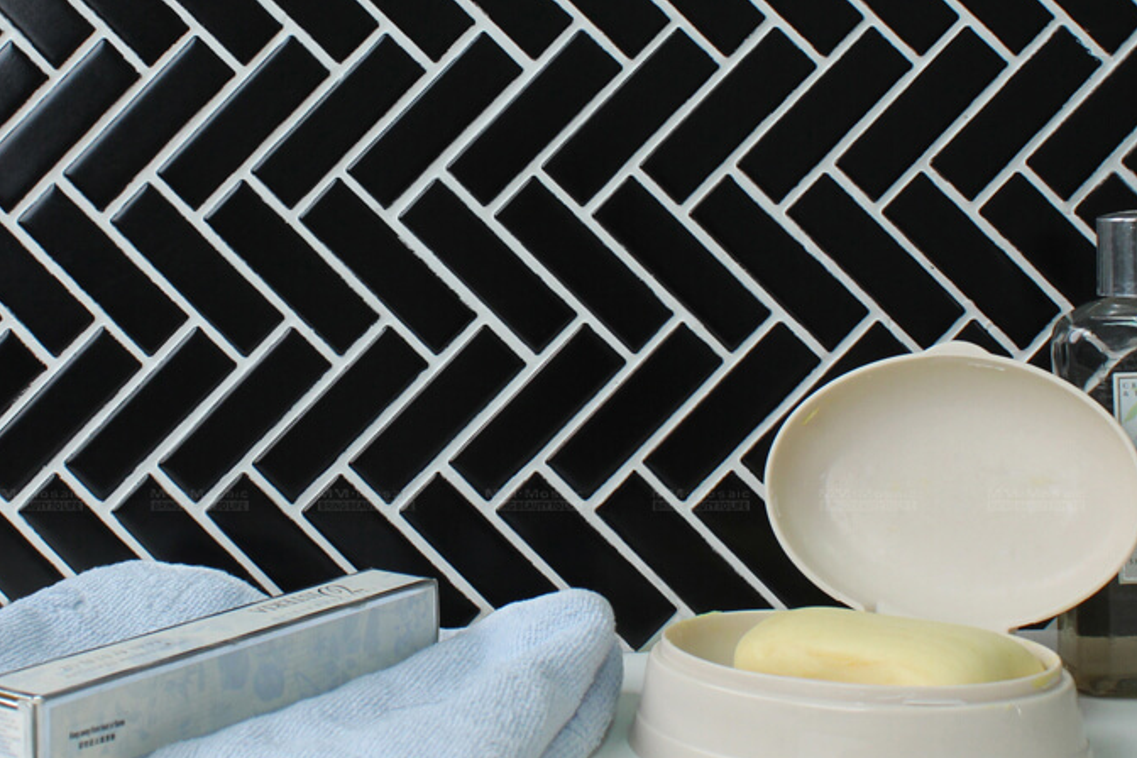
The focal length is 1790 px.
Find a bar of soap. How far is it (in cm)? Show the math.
Location: (880, 648)
Edge pixels: (738, 642), (1043, 665)
Span in the image = sqrt((1043 - 738)^2 + (665 - 642)^2) = 306 px
True span ≈ 8.5 cm
Distance = focal length * true span / span in the image = 1790 * 8.5 / 306 = 49.7 cm
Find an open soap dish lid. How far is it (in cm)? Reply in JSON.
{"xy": [956, 488], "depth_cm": 56.0}
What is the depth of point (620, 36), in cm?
63.1
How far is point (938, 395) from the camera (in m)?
0.563
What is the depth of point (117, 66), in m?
0.646
